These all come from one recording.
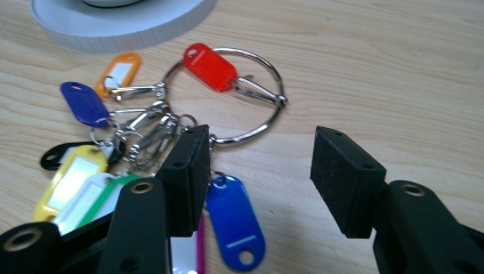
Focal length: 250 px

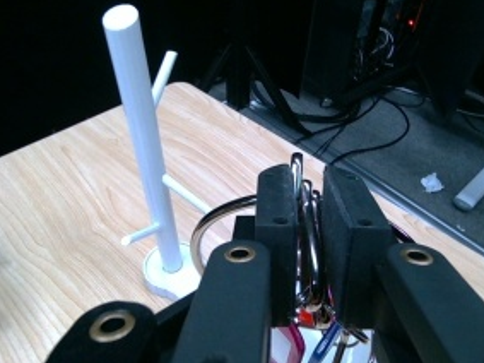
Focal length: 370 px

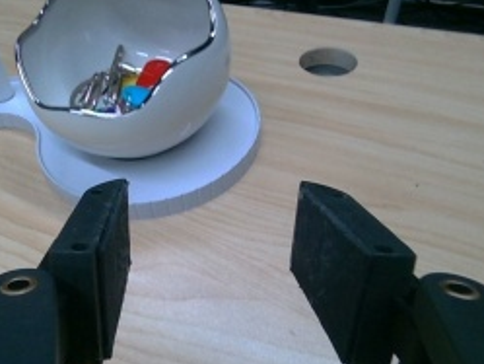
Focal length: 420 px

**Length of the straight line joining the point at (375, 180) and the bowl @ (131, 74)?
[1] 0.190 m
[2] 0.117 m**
[1] 0.190 m

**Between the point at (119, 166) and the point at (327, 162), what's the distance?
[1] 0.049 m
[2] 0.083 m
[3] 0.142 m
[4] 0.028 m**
[3] 0.142 m

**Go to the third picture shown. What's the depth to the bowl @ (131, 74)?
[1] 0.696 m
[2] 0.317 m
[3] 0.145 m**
[2] 0.317 m

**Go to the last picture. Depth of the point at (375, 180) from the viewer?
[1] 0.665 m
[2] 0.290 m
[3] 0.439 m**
[2] 0.290 m

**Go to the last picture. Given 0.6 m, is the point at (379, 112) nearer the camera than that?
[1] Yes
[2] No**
[1] Yes

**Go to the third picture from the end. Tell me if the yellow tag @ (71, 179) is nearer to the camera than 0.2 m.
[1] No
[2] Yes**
[2] Yes

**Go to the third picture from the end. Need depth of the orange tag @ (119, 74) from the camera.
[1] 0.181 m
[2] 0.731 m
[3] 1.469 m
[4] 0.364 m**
[1] 0.181 m

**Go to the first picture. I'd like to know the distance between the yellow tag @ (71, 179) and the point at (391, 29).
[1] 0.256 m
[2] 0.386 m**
[1] 0.256 m

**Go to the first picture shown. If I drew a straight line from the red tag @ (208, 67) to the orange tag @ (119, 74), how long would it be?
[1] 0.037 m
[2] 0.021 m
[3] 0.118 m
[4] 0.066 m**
[4] 0.066 m

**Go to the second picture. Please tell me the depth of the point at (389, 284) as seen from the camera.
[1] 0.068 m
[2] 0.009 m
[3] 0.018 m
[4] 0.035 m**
[1] 0.068 m

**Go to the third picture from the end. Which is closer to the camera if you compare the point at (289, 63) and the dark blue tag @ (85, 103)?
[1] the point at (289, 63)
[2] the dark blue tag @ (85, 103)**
[2] the dark blue tag @ (85, 103)

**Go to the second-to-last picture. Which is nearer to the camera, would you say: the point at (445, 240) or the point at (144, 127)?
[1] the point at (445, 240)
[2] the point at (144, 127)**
[2] the point at (144, 127)

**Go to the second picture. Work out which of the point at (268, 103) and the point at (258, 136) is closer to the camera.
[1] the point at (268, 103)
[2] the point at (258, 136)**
[2] the point at (258, 136)

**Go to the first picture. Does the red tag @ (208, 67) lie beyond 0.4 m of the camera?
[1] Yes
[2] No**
[2] No

